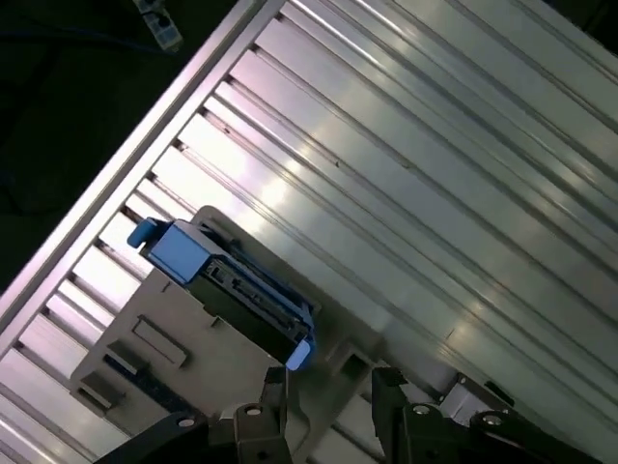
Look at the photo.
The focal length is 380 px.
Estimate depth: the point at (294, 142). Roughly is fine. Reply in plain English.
37 centimetres from the camera.

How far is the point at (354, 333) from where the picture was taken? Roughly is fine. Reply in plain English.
About 36 centimetres from the camera.

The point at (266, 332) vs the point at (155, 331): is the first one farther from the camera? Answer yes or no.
No

